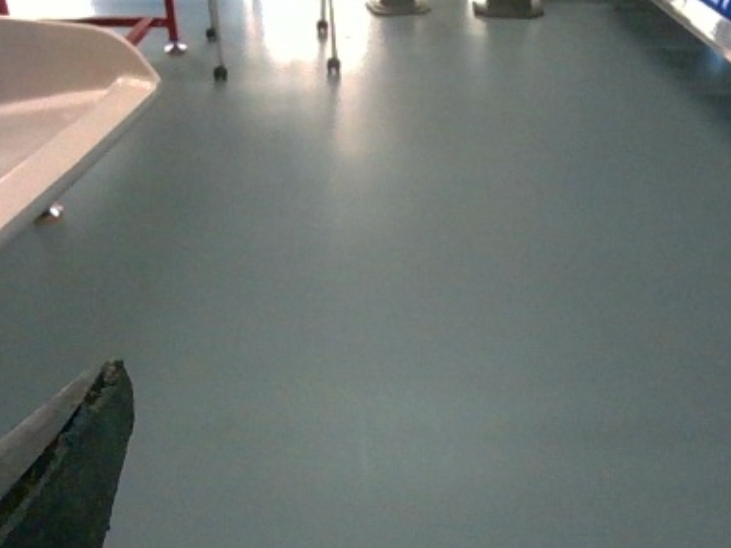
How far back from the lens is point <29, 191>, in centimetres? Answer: 27.4 cm, roughly.
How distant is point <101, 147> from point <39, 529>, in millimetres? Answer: Best guess: 284 mm.
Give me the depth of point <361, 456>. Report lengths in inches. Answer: Roughly 54.6 in.
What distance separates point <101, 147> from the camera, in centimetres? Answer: It's about 33.7 cm away.
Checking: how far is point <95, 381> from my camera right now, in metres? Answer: The depth is 0.094 m.
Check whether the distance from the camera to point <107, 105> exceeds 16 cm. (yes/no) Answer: yes
